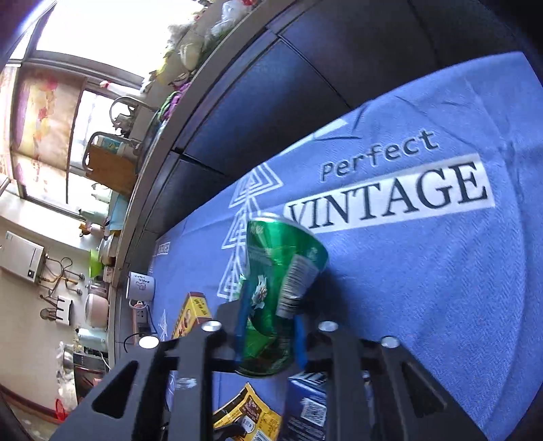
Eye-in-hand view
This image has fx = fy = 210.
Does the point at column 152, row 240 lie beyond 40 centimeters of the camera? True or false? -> true
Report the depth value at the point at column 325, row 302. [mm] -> 140 millimeters
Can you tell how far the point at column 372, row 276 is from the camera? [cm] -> 11.9 centimeters
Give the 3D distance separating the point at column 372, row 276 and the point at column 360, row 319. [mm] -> 29 millimeters
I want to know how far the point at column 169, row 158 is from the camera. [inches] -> 19.8 inches
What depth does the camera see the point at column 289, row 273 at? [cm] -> 9.9 centimeters
